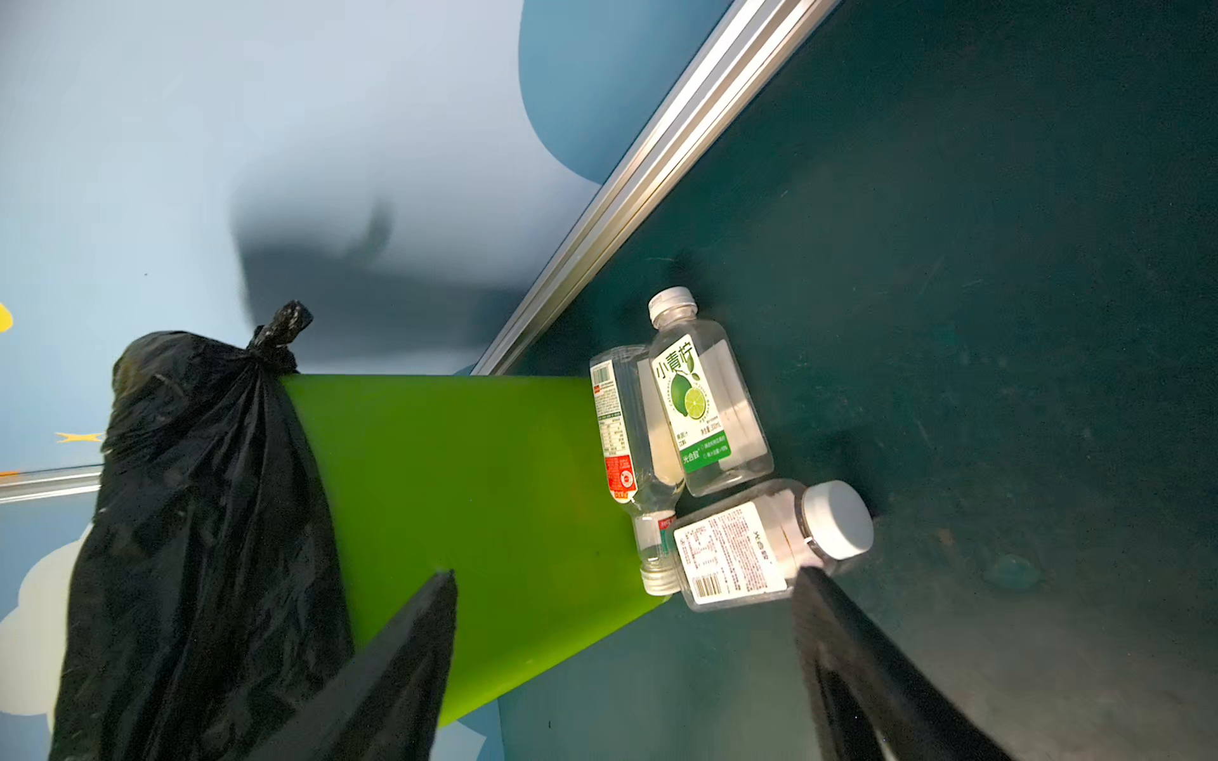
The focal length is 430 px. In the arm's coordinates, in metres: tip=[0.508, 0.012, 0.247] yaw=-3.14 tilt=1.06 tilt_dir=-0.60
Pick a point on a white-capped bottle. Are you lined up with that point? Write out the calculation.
White-capped bottle: at (757, 546)
Spot straight below the gripper: (968, 462)
Error right in the picture ~ -0.103 m
Error up in the picture ~ -0.063 m
Picture right, in the arm's axes = (cos(yaw), sin(yaw)) = (cos(-3.14), sin(-3.14)) = (-1.000, -0.002)
Picture up, in the arm's axes = (-sin(yaw), cos(yaw)) = (0.002, -1.000)
Move = error right * picture right + error up * picture up = -0.103 * (-1.000, -0.002) + (-0.063) * (0.002, -1.000) = (0.103, 0.063) m
Goal = tip + move = (0.508, 0.012) + (0.103, 0.063) = (0.611, 0.075) m
Length of the move = sqrt(0.103**2 + 0.063**2) = 0.121 m
Lined up (within 0.02 m)? 0.121 >= 0.02, so no
